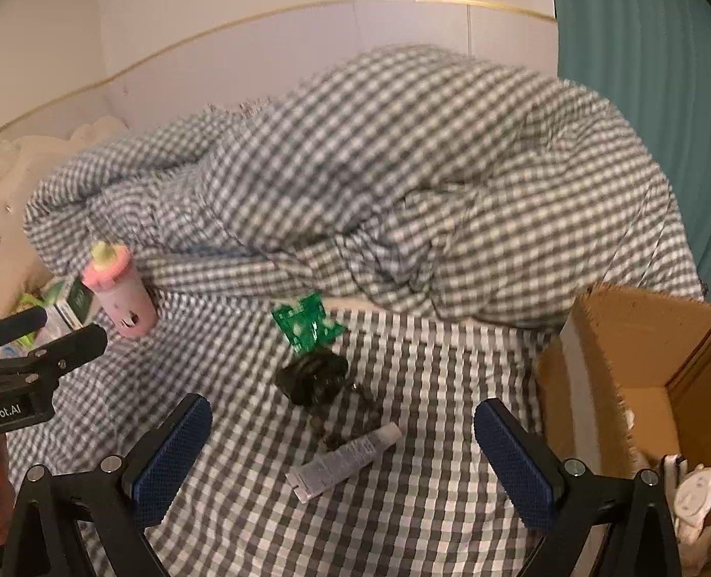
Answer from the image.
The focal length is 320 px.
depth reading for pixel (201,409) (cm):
10.0
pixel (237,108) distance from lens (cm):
79.4
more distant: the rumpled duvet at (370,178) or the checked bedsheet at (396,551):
rumpled duvet
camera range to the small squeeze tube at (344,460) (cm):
26.2
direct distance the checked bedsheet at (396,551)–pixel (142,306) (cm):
47.1
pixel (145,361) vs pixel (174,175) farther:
pixel (174,175)
